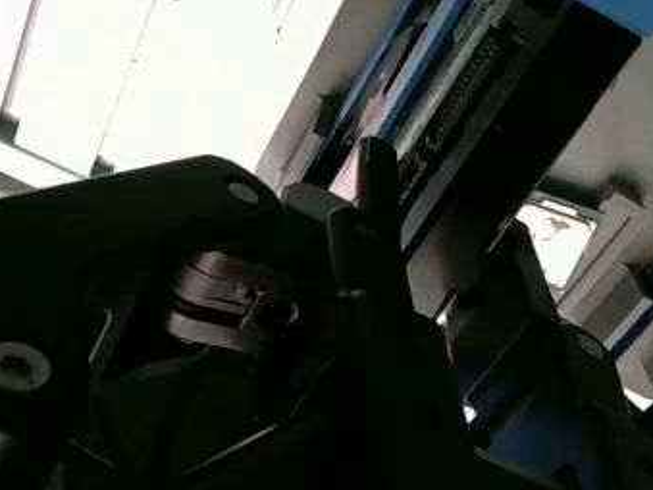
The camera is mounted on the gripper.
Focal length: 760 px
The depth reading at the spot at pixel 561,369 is eleven centimetres.
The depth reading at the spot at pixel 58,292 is eight centimetres.
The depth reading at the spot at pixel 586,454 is ten centimetres.
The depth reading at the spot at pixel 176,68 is twenty-nine centimetres.
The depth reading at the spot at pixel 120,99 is thirty centimetres.
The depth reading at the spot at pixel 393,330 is ten centimetres.
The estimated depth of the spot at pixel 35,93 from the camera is thirty centimetres.
